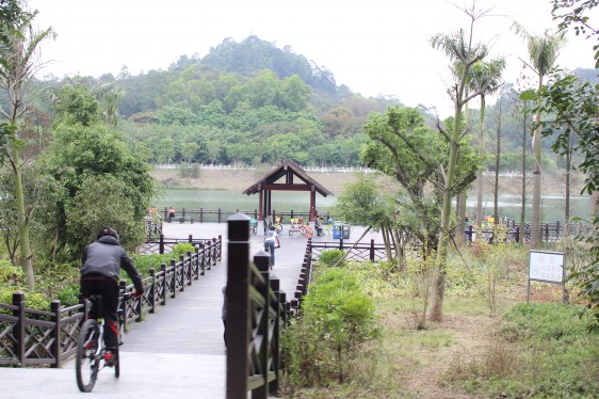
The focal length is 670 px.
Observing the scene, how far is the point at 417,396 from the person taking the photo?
6583mm

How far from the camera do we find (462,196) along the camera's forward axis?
27349 mm

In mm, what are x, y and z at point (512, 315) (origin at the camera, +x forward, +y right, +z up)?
(12579, 3999, -2176)

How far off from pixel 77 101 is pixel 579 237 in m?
18.2

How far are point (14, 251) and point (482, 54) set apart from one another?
12354 mm

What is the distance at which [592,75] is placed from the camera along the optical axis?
70.9 meters

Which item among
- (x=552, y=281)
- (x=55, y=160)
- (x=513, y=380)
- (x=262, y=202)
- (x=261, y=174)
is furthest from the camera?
(x=261, y=174)

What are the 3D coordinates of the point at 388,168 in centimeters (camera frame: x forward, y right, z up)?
(2072, 275, 97)

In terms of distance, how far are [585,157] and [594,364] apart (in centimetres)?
250

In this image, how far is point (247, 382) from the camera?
12.5ft

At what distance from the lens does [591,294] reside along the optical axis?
7.20m

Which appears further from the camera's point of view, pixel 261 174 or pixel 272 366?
pixel 261 174

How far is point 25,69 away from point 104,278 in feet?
36.3

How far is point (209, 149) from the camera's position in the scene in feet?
226

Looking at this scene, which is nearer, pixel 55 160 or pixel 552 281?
pixel 552 281

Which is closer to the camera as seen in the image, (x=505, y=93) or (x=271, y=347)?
(x=271, y=347)

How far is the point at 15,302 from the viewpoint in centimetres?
755

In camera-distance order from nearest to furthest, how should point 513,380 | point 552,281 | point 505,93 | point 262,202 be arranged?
point 513,380 → point 552,281 → point 262,202 → point 505,93

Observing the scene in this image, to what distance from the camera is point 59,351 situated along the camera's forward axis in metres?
8.24

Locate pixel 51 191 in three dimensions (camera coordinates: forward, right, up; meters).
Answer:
(18.23, -6.81, 0.22)

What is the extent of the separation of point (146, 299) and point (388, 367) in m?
6.86

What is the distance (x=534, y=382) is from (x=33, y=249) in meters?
16.0

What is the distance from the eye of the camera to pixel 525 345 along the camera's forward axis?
996 centimetres
